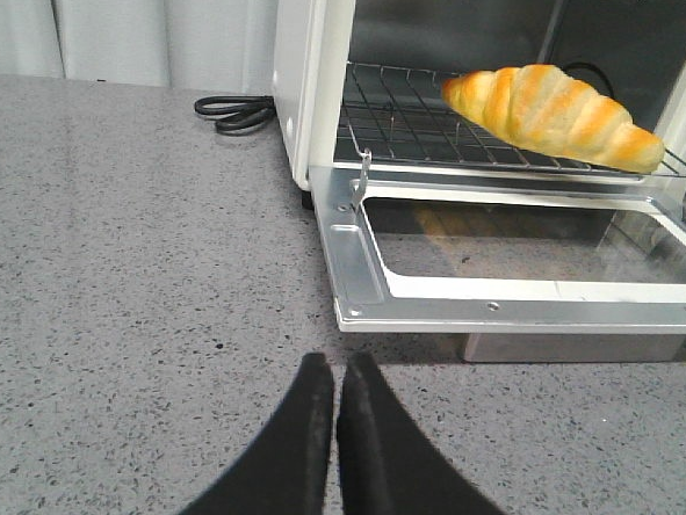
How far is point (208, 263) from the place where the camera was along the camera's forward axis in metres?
0.36

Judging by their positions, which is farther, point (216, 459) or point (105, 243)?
point (105, 243)

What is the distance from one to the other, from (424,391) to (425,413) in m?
0.01

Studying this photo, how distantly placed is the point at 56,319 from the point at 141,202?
132mm

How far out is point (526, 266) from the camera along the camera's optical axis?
1.320 ft

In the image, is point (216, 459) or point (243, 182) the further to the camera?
point (243, 182)

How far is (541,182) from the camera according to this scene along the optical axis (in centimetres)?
43.5

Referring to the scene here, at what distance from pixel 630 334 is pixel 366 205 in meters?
0.20

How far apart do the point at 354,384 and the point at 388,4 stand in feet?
1.77

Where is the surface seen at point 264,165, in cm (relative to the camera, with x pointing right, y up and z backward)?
(-6.8, 8.0, -48.9)

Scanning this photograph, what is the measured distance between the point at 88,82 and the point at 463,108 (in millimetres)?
414

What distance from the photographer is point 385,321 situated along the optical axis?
0.914 ft

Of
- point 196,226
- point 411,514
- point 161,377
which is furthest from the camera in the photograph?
point 196,226

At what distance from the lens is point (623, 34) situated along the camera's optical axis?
1.612 feet

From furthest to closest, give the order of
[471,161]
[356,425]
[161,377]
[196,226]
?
[471,161]
[196,226]
[161,377]
[356,425]

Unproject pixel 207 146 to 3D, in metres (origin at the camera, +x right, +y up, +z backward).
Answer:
(-0.122, 0.099, -0.506)

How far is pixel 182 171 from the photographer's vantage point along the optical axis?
462 millimetres

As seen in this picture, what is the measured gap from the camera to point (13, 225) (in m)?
0.37

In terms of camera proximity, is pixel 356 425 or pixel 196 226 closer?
pixel 356 425

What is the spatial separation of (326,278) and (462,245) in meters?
0.11

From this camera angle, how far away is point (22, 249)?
34.7 centimetres

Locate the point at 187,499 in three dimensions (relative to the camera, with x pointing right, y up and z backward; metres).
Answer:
(-0.061, -0.094, -0.228)

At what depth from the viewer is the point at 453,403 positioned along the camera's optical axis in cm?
28.8
